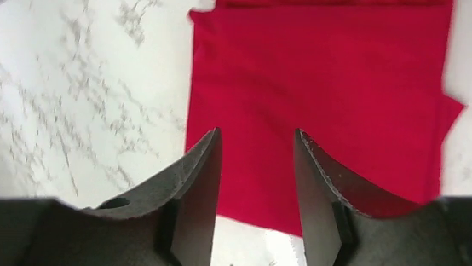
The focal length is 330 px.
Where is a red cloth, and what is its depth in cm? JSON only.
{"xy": [341, 64], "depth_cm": 27.9}
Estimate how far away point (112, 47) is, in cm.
37.9
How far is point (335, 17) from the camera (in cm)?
28.2
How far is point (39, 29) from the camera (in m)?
0.414
